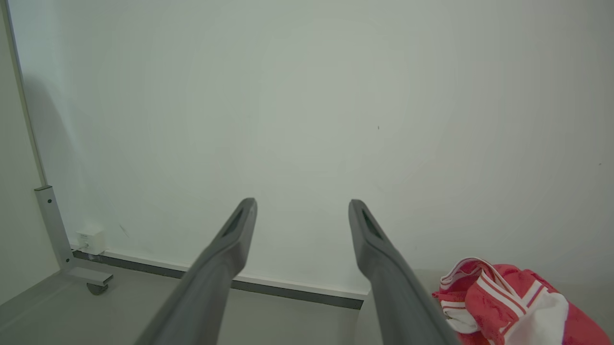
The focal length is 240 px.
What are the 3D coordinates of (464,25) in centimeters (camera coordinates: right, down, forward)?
(35.4, -37.2, 49.9)

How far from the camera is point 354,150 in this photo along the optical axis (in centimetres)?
63.0

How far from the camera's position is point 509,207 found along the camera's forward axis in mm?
599

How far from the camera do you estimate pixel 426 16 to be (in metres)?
0.508

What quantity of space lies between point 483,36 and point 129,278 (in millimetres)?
1325

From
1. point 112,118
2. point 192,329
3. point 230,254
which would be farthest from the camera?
point 112,118

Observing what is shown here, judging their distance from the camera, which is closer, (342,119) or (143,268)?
(342,119)

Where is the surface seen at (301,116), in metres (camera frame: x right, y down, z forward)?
(-0.013, -0.203, 0.628)

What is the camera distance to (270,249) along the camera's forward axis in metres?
0.779

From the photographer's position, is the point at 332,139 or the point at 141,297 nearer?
the point at 332,139

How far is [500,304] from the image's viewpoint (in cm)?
25.8

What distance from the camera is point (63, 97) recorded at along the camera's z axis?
74.6cm

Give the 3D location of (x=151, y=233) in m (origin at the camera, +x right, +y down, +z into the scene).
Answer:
(-0.567, 0.154, 0.849)

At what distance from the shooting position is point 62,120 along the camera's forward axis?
77.5 cm

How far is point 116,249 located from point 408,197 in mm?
1090

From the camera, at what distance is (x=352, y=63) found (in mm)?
567

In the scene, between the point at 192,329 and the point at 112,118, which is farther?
the point at 112,118

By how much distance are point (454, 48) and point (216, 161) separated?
0.687 m

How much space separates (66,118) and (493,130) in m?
1.305

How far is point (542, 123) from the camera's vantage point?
525 mm

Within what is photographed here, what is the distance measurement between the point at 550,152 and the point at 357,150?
468mm

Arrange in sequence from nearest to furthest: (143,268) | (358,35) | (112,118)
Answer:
(358,35), (112,118), (143,268)

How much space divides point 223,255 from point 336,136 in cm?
58.7
